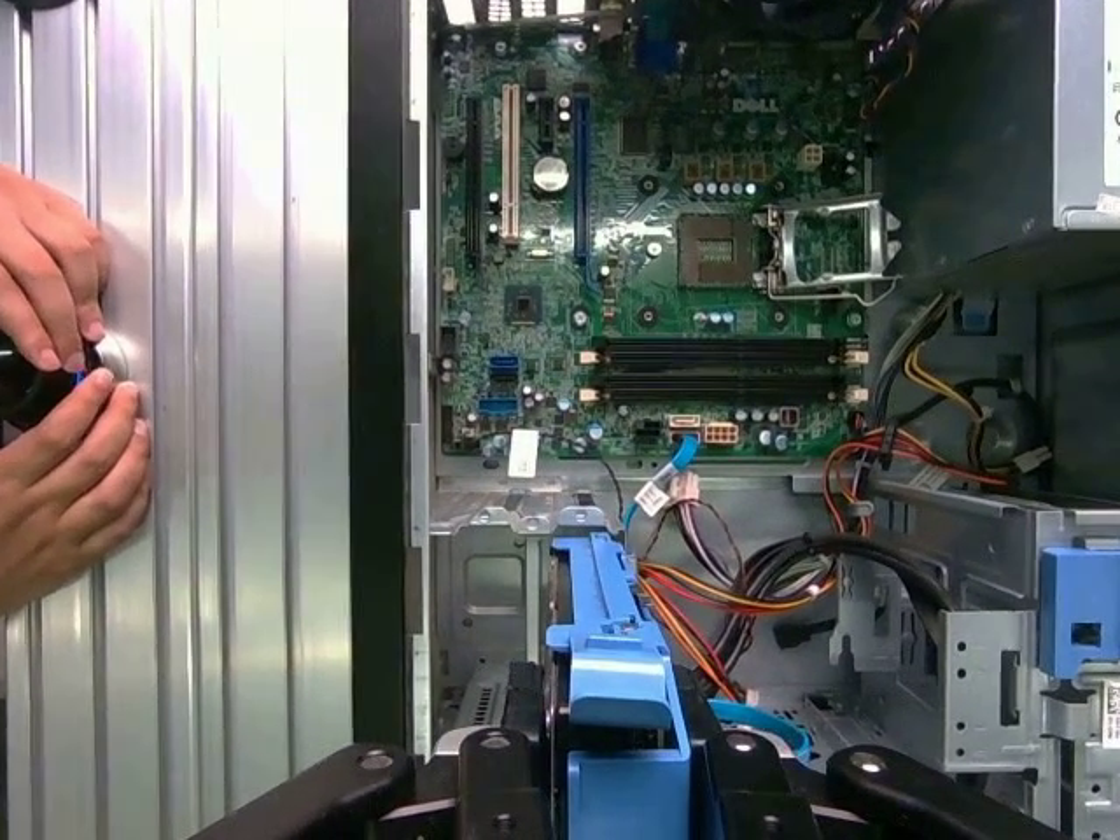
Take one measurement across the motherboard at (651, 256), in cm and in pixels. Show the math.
Physical size: about 22.7 cm
Edge pixels: (649, 453), (654, 43)
Size in the image = sqrt((654 - 649)^2 + (453 - 43)^2) = 410 px
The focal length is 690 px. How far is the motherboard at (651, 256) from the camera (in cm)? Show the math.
Depth = focal length * physical size / size in the image = 690 * 22.7 / 410 = 38.2 cm
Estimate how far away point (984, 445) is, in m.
0.406
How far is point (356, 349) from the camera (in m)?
0.240
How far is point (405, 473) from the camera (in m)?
0.243
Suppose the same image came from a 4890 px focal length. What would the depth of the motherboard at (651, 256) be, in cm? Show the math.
Depth = focal length * physical size / size in the image = 4890 * 22.7 / 410 = 270.7 cm
